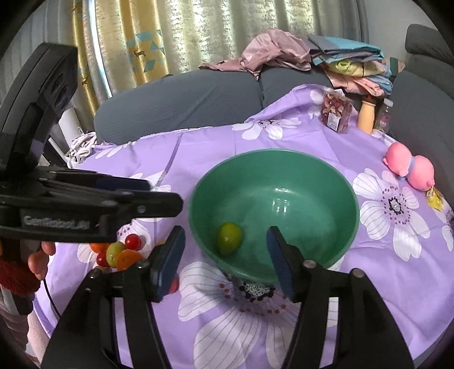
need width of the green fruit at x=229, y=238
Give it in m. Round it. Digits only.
0.03
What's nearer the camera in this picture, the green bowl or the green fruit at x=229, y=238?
green fruit
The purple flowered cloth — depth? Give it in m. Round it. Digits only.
0.13
